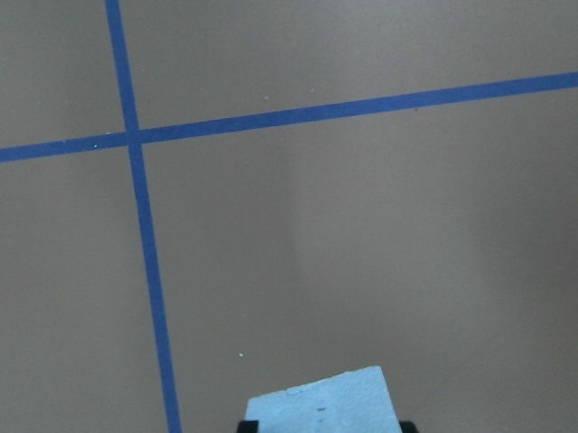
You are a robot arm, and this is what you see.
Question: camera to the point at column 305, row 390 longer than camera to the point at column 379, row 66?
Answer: no

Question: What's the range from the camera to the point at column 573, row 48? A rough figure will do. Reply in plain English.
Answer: Seen from the camera, the point at column 573, row 48 lies at a depth of 276mm.

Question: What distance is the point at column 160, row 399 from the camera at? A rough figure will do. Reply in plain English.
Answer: The range from the camera to the point at column 160, row 399 is 310mm.

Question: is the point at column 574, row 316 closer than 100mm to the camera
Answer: no

